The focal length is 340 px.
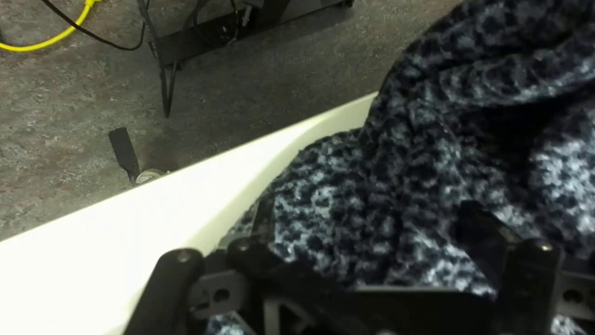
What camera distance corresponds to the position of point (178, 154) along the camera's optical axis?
0.97 m

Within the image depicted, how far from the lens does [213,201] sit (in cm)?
23.5

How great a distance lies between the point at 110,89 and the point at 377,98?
932 millimetres

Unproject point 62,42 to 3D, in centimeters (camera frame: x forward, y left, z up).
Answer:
(88.6, 61.7, 32.8)

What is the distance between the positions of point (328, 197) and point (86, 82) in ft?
3.11

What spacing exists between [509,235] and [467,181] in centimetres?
3.5

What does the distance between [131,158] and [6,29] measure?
1.401ft

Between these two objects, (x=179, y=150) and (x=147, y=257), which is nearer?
(x=147, y=257)

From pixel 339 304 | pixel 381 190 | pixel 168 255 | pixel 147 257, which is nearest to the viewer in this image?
pixel 339 304

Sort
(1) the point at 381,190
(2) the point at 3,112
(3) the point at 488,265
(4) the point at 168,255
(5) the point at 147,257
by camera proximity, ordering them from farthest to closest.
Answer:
(2) the point at 3,112 → (5) the point at 147,257 → (1) the point at 381,190 → (3) the point at 488,265 → (4) the point at 168,255

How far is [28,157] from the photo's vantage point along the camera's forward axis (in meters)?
0.89

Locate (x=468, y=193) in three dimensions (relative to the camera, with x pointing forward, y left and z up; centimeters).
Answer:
(15.4, -7.6, -1.1)

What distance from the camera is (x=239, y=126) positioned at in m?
1.00

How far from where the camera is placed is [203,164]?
0.24 meters

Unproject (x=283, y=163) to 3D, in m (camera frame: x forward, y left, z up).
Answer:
(0.243, 0.011, 0.004)

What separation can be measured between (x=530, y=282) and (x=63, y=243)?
0.820ft

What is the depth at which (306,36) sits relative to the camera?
1024 mm

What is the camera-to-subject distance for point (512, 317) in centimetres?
7.5

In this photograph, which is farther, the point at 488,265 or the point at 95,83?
the point at 95,83

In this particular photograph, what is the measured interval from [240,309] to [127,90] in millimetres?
966

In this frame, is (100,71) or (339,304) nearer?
(339,304)

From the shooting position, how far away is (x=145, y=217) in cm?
22.8

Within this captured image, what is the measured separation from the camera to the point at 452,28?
0.15m
